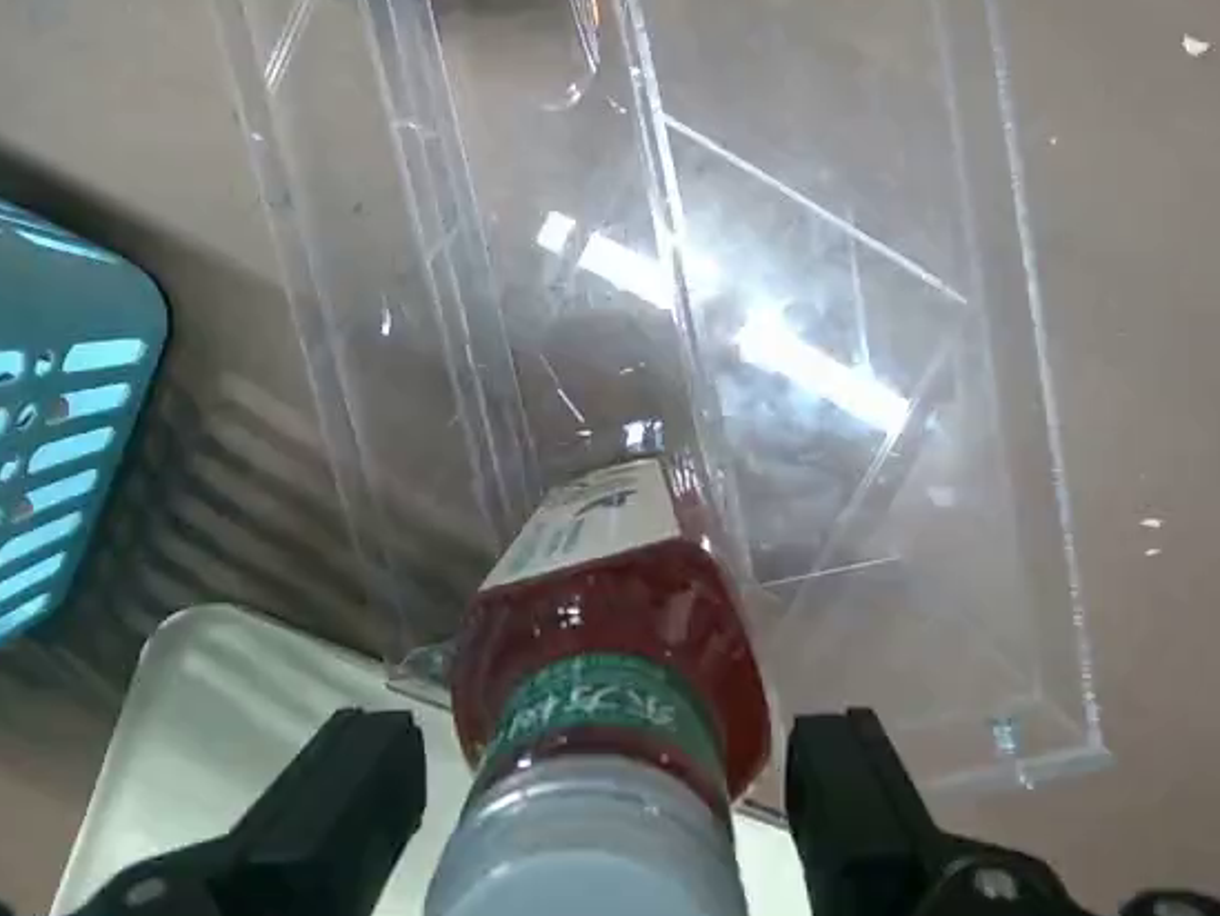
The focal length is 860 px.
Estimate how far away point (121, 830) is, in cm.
39.1
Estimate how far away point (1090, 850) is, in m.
0.396
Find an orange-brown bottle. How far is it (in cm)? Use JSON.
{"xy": [603, 645], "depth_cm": 14.9}
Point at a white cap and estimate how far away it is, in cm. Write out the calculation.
Position in the image: (590, 872)
Edge pixels: (436, 870), (736, 870)
Size in pixels = 736 - 436 = 300 px
Actual size ≈ 3.7 cm
Distance = focal length · actual size / size in pixels = 860 · 3.7 / 300 = 10.6 cm
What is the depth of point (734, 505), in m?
0.371
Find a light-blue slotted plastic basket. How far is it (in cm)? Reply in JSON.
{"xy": [56, 327], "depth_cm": 27.4}
